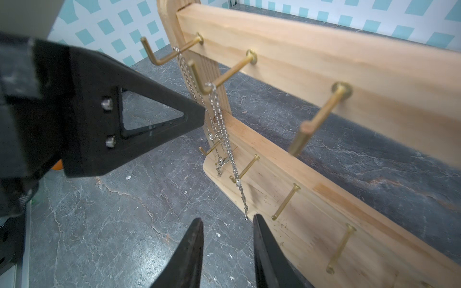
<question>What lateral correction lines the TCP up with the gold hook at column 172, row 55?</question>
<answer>left by 31 mm</answer>
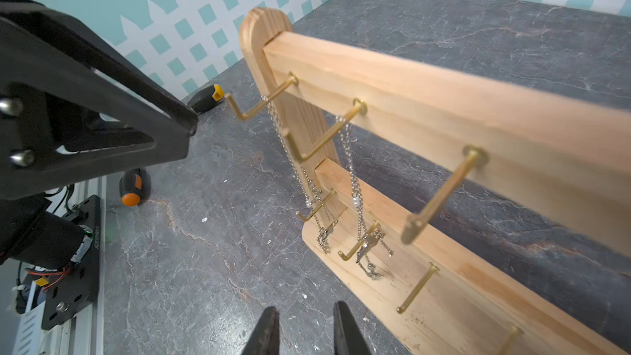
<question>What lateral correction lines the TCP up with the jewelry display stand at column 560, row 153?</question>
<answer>right by 56 mm</answer>
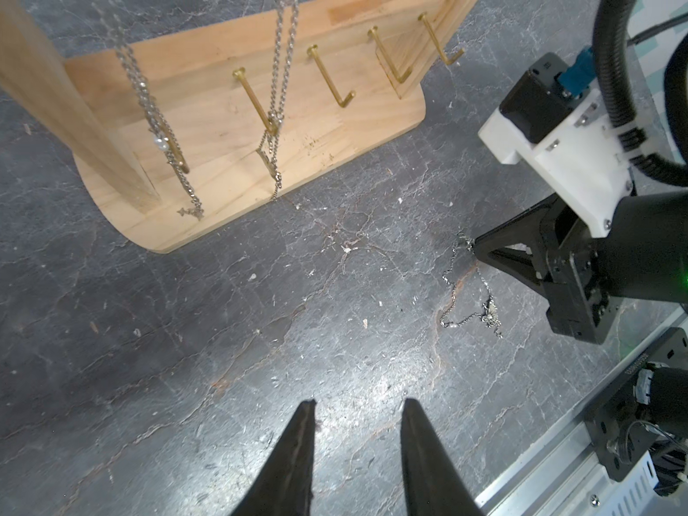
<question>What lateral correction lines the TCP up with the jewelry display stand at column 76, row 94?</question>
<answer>left by 93 mm</answer>
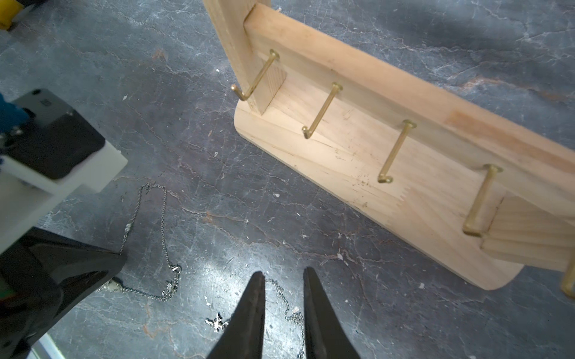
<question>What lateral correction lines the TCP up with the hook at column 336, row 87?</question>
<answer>right by 29 mm</answer>
